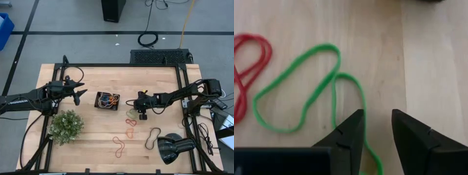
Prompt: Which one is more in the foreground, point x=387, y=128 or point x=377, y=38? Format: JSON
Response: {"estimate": "point x=387, y=128"}

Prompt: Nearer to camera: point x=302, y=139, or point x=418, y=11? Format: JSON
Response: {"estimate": "point x=302, y=139"}

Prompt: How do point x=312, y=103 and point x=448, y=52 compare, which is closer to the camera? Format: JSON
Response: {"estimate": "point x=312, y=103"}

